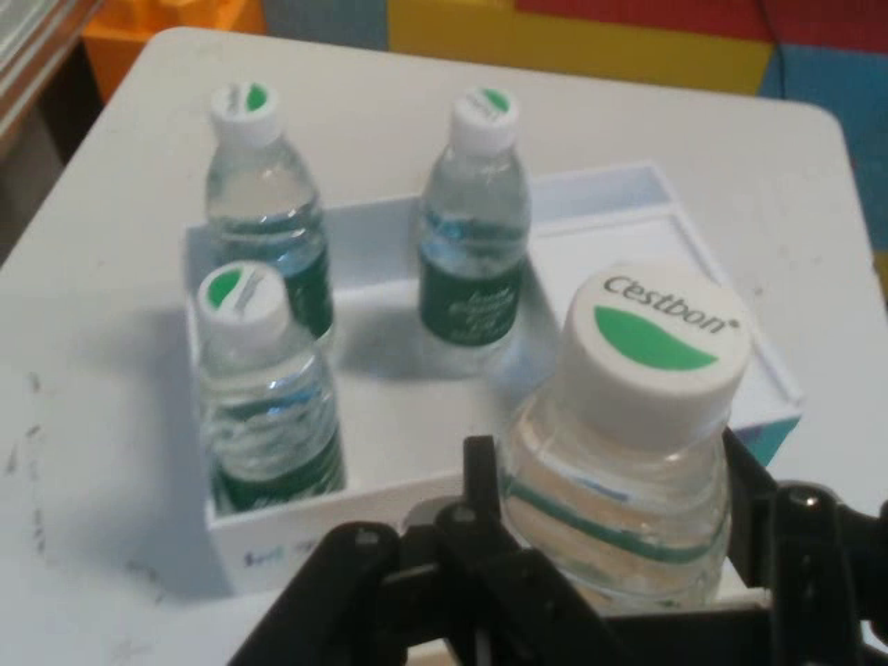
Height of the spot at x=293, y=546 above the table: 4.3 centimetres
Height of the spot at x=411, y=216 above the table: 6.2 centimetres
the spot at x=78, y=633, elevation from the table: 0.0 centimetres
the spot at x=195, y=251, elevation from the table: 6.8 centimetres
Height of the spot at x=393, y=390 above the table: 0.0 centimetres
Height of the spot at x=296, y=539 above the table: 5.1 centimetres
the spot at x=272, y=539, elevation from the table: 5.6 centimetres
